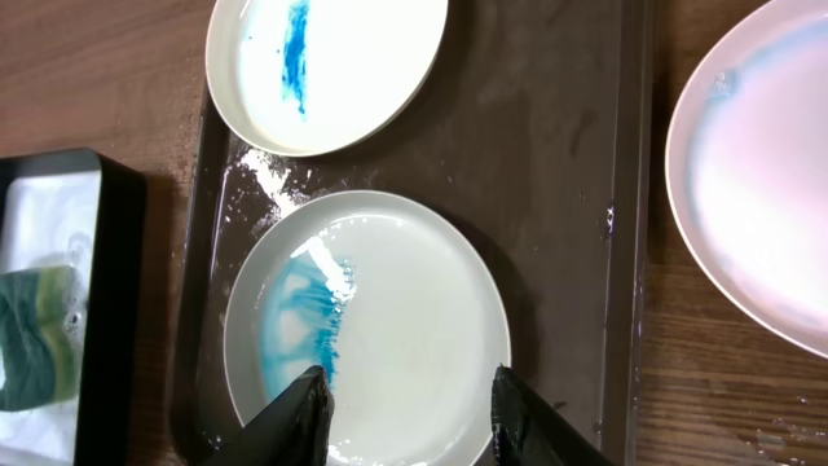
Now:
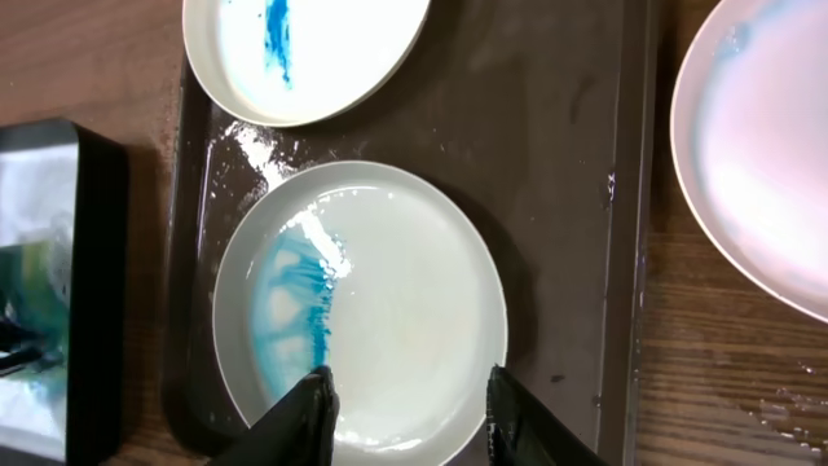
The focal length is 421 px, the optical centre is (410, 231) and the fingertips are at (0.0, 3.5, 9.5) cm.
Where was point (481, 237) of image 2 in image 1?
[486, 265]
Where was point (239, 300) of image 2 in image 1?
[250, 322]
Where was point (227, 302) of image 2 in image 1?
[237, 324]
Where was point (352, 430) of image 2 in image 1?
[357, 454]
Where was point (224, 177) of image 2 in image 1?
[239, 203]
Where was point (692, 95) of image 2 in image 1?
[686, 134]
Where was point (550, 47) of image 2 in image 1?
[553, 84]
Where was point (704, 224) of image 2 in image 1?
[698, 257]
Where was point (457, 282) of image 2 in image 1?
[462, 307]
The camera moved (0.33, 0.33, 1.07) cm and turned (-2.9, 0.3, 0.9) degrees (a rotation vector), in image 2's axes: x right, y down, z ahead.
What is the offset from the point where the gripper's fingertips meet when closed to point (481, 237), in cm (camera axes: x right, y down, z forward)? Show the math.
Match in image 1: (486, 265)
Lens distortion: small
With the camera's turn undone = (486, 265) rotated by (2.9, -0.3, -0.9) degrees = (484, 242)
Parallax in y = 242 - 237 = 5 px, too small to triangulate
Depth by eye: about 22.5 cm
Right of the camera = (x - centre x) * depth / focal length = (481 - 410) * 22.5 / 421 = 3.8 cm
Down from the camera = (y - centre y) * depth / focal length = (237 - 231) * 22.5 / 421 = 0.3 cm
From the fingertips = (right, down, depth) - fingertips = (3.8, 0.3, 22.5) - (0.0, 3.5, 9.5) = (3.8, -3.2, 13.0) cm
Between the fingers? no
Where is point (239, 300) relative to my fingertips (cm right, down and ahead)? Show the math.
Match in image 1: (250, 322)
Lens distortion: small
With the camera's turn undone = (250, 322) rotated by (2.9, -0.3, -0.9) degrees = (250, 303)
Parallax in x = 250 - 239 = 11 px
Pixels from centre = 250 - 410 = -160 px
Depth = (focal length * move right - pixels from centre * move ahead) / parallax = (421 * 0.33 - (-160) * 1.07) / 11 = (138.93 - (-171.2)) / 11 = 310.13 / 11 = 28.2 cm
Right of the camera = (x - centre x) * depth / focal length = (239 - 410) * 28.2 / 421 = -11.5 cm
Down from the camera = (y - centre y) * depth / focal length = (300 - 231) * 28.2 / 421 = 4.6 cm
From the fingertips = (right, down, depth) - fingertips = (-11.5, 4.6, 28.2) - (0.0, 3.5, 9.5) = (-11.5, 1.1, 18.7) cm
Between the fingers? no
